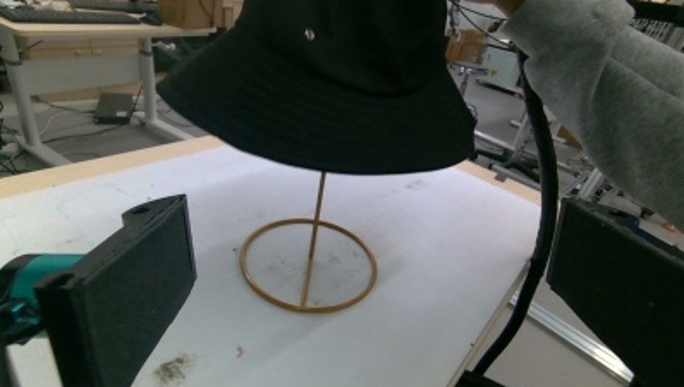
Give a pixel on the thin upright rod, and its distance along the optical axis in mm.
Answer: [318, 210], 405 mm
